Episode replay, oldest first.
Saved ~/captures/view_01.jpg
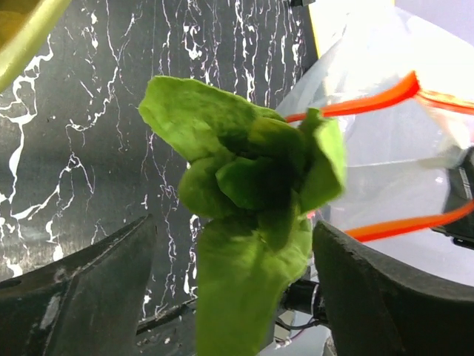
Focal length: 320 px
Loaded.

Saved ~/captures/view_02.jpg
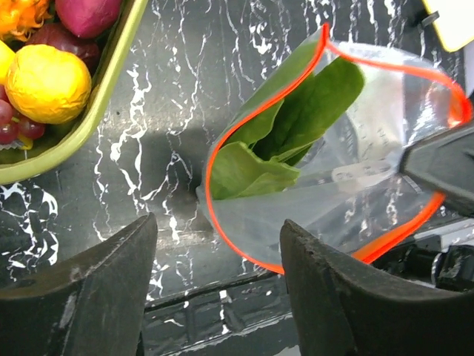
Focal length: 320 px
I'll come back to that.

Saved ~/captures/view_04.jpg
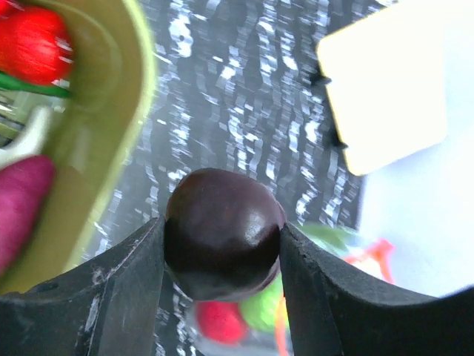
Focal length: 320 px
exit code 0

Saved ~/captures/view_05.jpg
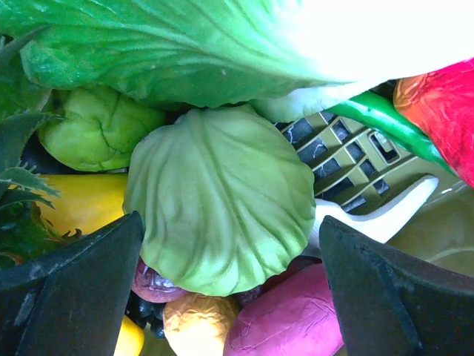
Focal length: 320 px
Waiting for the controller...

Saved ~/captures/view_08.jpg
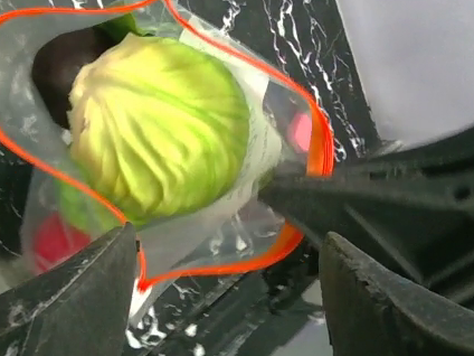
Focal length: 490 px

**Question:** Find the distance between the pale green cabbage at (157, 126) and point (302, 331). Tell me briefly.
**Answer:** Approximately 551 millimetres.

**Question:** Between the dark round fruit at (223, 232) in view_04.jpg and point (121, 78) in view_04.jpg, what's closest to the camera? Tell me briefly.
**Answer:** That would be the dark round fruit at (223, 232) in view_04.jpg.

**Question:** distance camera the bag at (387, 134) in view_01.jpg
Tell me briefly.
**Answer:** I'd estimate 171 millimetres.

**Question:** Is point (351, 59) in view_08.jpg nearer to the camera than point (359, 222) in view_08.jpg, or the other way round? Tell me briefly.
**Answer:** Point (359, 222) in view_08.jpg, it seems.

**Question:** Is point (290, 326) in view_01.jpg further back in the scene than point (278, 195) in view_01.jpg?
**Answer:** Yes.

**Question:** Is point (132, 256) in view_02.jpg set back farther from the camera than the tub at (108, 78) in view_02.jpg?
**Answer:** No.

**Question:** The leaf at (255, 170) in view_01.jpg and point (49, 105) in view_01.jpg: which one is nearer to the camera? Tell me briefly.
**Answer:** The leaf at (255, 170) in view_01.jpg is in front.

